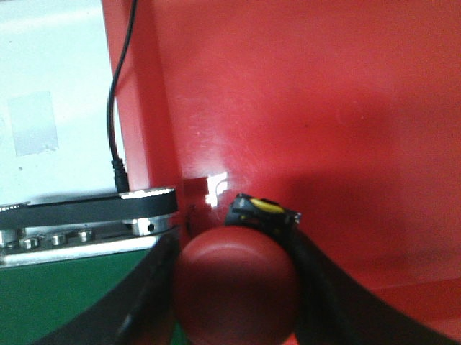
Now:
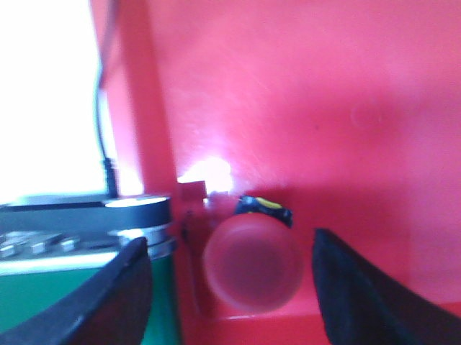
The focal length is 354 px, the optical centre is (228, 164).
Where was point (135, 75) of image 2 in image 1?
[143, 83]
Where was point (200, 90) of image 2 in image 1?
[201, 95]
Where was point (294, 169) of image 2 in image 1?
[287, 166]
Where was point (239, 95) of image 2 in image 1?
[236, 100]
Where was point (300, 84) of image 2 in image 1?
[290, 89]
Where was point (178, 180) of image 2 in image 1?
[182, 177]
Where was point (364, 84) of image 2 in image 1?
[348, 87]
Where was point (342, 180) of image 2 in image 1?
[331, 175]
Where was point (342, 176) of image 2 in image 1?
[331, 171]
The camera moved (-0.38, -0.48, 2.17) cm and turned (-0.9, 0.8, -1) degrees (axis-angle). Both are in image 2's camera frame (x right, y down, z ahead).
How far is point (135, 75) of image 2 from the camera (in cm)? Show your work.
Match in image 1: (143, 83)
Lens distortion: small
Without the rotation = (143, 83) rotated by (0.9, -0.8, 1) degrees = (139, 75)
Shift in x = 139 - 135 = 4 px, too small to triangulate
Estimated depth ≈ 18.7 cm
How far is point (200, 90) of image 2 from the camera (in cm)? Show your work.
Match in image 1: (201, 95)
Lens distortion: small
Without the rotation = (201, 95) rotated by (0.9, -0.8, 1) degrees = (197, 89)
Shift in x = 197 - 200 = -3 px, too small to triangulate
Estimated depth ≈ 20.7 cm
